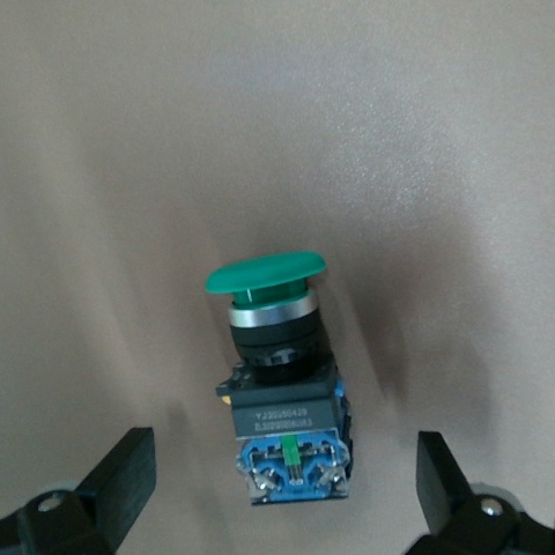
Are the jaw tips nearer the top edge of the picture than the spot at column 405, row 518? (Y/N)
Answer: Y
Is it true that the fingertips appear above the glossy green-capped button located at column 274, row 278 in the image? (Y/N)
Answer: N
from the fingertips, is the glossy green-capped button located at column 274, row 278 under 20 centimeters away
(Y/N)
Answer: Y
